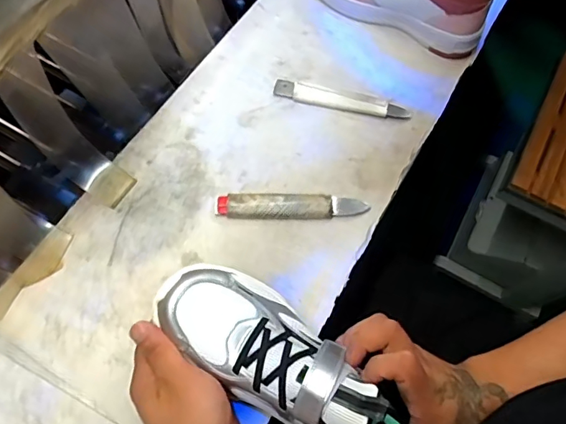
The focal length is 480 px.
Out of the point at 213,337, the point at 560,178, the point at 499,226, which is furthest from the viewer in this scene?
the point at 499,226

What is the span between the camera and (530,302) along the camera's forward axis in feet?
3.848

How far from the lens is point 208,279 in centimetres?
41.2

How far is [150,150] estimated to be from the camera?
0.572m

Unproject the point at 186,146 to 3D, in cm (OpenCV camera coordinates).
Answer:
(-11.3, -7.7, 56.8)

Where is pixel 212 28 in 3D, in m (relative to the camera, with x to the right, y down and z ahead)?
(-0.104, -0.271, 0.712)

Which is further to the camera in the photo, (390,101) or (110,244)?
(390,101)

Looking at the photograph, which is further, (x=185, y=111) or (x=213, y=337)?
(x=185, y=111)

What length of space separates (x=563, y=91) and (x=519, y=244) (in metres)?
0.329

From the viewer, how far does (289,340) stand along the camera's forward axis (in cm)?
40.1

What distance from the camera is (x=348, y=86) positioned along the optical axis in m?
0.599

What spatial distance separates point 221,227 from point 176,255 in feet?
0.186

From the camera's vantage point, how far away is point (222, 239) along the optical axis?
1.734 feet

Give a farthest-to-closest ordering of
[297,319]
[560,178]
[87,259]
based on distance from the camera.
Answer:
[560,178] > [87,259] > [297,319]

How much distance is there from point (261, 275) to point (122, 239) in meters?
0.153

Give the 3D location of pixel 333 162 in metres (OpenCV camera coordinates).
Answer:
(0.059, -0.058, 0.564)

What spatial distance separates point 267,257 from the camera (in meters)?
0.519

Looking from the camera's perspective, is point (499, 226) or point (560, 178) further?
point (499, 226)

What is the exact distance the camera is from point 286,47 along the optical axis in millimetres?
636

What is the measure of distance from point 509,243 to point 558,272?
11.3 centimetres

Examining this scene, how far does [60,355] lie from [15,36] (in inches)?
11.35

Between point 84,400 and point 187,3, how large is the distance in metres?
0.437

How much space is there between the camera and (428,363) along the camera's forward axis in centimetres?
42.5
